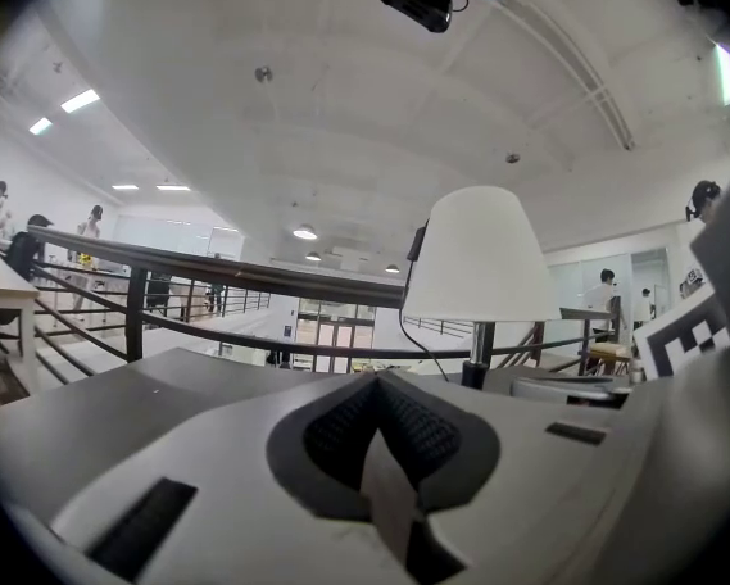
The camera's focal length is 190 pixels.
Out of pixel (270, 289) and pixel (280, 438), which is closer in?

pixel (280, 438)

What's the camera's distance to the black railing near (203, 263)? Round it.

roughly 50cm

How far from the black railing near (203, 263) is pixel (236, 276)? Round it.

roughly 13cm

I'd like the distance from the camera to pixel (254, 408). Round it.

roughly 7cm

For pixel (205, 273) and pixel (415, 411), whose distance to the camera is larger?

pixel (205, 273)

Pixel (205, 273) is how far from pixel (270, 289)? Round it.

roughly 22cm

